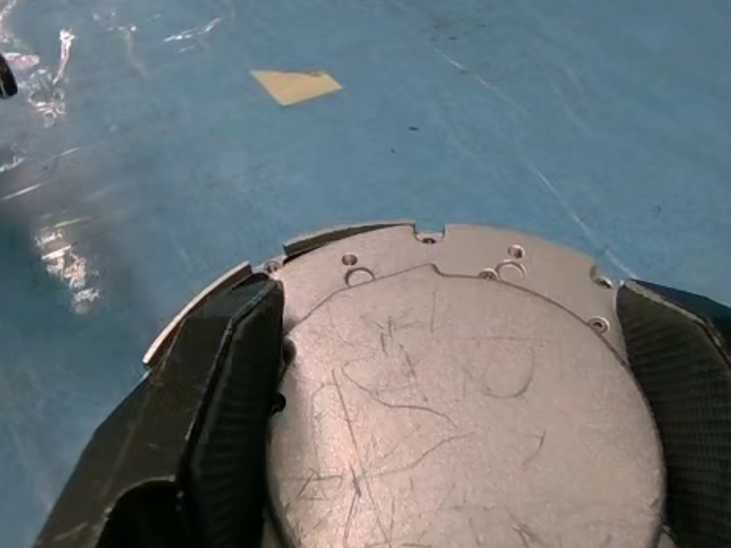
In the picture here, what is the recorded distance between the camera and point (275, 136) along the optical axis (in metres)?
0.21

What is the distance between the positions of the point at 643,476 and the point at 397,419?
0.03m

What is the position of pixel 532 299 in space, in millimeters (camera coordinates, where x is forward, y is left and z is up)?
(100, -27, -4)

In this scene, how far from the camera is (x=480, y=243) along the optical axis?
4.56 inches

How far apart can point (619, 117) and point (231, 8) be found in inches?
6.91

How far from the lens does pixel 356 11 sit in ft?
0.89

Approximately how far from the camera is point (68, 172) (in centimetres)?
20.3

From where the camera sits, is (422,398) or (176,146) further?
(176,146)

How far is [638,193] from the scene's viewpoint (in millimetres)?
186

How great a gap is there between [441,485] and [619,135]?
0.536 ft

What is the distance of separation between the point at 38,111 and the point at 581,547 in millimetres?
229

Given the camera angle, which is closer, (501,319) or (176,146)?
(501,319)

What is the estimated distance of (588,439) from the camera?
0.272 ft

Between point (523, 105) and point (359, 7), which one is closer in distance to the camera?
point (523, 105)

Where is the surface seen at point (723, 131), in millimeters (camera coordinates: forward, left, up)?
(204, -121, 48)

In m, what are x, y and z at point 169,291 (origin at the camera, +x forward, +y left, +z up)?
(0.169, 0.052, -0.005)

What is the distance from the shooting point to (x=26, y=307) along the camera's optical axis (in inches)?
6.59

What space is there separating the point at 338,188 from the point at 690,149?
11.5 cm

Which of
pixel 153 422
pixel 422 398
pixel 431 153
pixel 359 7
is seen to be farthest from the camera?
pixel 359 7

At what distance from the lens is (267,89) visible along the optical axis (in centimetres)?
23.0

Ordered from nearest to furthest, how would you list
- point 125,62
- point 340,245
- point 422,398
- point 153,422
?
point 153,422, point 422,398, point 340,245, point 125,62

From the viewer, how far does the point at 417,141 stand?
208 millimetres

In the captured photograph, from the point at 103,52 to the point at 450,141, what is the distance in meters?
0.15
